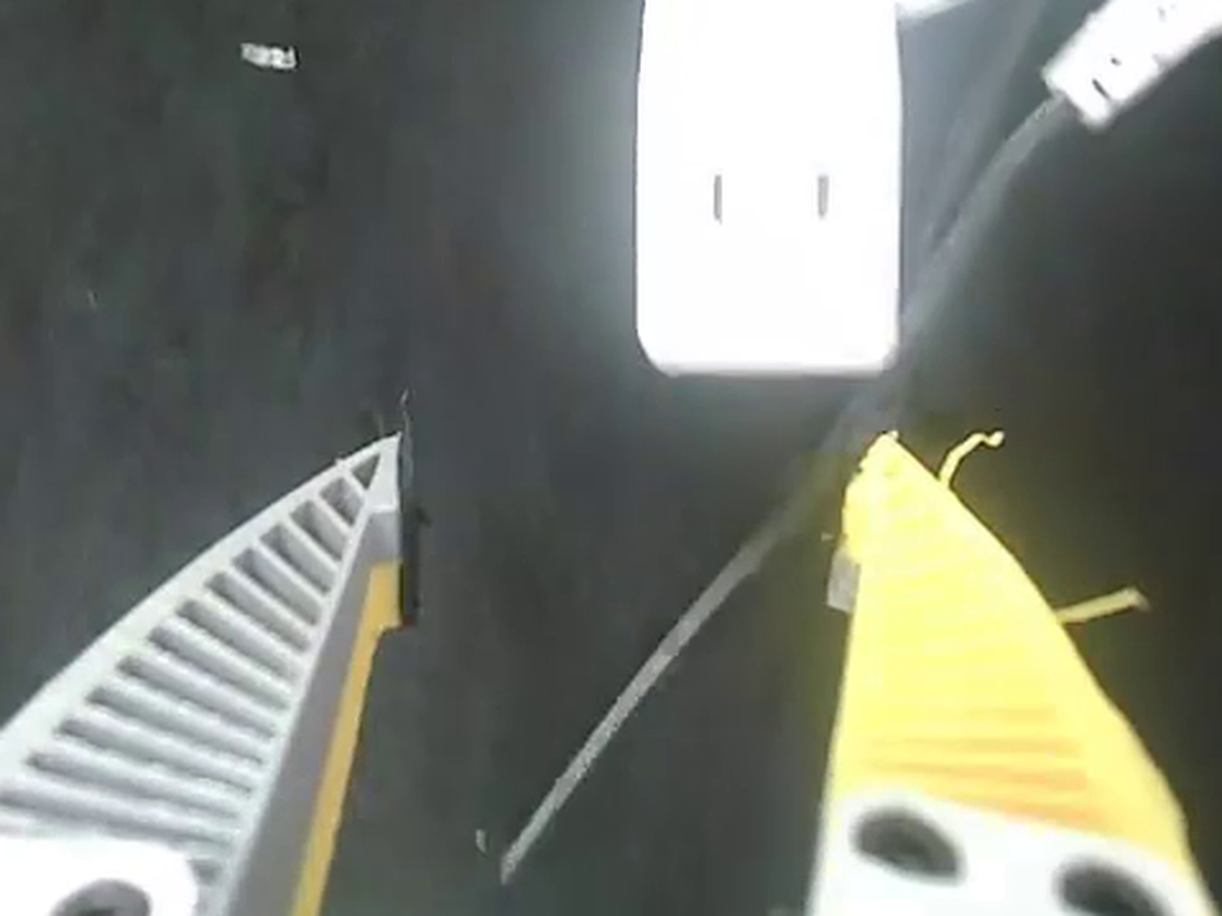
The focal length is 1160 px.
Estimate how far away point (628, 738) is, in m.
0.151
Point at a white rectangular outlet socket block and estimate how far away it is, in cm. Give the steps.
Pixel: (769, 110)
Edges: (639, 125), (899, 125)
Span in the image = 899 − 639 = 260 px
Physical span ≈ 3.1 cm
Distance from the camera = focal length × physical span ÷ span in the image = 1160 × 3.1 ÷ 260 = 13.8 cm
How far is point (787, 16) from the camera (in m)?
0.138
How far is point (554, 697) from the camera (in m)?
0.151
